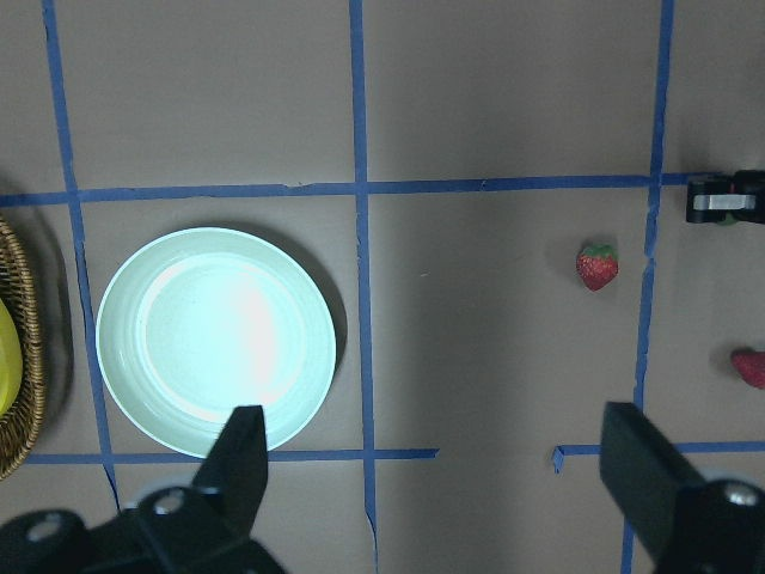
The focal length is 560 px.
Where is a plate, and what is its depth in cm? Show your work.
Location: (213, 323)
Endpoints: (97, 353), (332, 327)
Apparent size = sqrt((332 - 97)^2 + (353 - 327)^2) = 236 px
Actual size: about 19.6 cm
Depth = focal length * actual size / apparent size = 560 * 19.6 / 236 = 46.5 cm
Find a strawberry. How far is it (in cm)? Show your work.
Location: (595, 262)
Endpoints: (580, 276), (616, 252)
Apparent size = sqrt((616 - 580)^2 + (276 - 252)^2) = 43 px
Actual size: about 3.3 cm
Depth = focal length * actual size / apparent size = 560 * 3.3 / 43 = 43.0 cm
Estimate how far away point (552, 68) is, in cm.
43.5
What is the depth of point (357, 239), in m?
0.463
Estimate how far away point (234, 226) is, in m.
0.462
